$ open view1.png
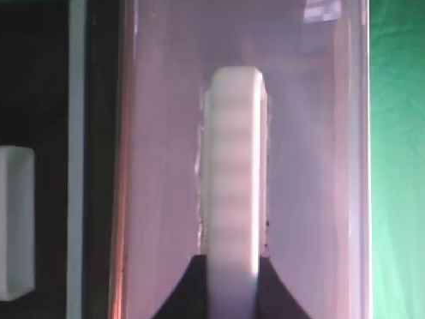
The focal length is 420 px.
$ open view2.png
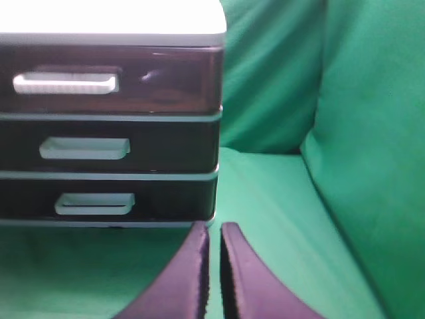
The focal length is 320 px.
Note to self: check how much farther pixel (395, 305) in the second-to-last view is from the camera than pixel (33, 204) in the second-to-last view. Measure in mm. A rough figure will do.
68 mm

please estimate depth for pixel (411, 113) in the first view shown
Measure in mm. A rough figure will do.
447 mm

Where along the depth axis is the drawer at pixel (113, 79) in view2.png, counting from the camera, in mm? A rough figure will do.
357 mm

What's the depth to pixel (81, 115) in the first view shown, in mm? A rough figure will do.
381 mm

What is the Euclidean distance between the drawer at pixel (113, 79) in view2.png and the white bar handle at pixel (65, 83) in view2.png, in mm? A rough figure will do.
50 mm

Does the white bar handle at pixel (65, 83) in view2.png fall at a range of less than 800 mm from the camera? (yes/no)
yes

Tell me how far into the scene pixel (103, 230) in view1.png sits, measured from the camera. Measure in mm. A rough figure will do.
381 mm

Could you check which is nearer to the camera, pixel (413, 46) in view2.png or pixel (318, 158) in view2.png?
pixel (413, 46) in view2.png

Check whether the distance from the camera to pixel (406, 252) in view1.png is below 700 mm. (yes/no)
yes

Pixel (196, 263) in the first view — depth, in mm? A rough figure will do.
108 mm

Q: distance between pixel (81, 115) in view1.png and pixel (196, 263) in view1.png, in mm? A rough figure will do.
302 mm

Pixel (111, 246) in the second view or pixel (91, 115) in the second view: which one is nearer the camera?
pixel (91, 115) in the second view

